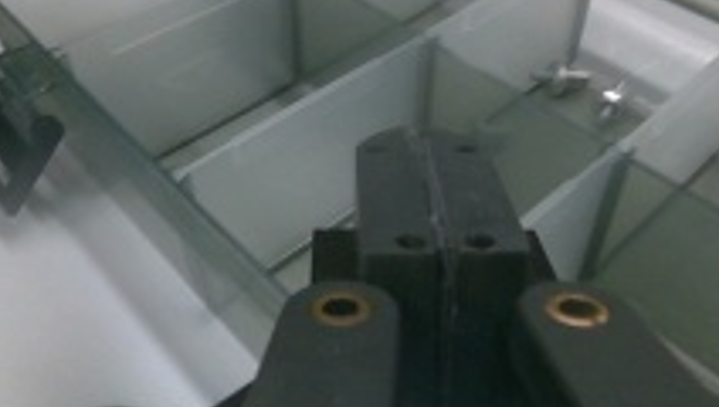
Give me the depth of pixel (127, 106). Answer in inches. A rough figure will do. approx. 7 in
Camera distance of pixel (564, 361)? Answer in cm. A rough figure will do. approx. 6 cm
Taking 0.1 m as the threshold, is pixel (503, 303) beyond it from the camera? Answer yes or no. no
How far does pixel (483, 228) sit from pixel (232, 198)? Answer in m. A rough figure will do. approx. 0.07 m
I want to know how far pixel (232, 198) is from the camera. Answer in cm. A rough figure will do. approx. 14 cm
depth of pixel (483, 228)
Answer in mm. approx. 80 mm
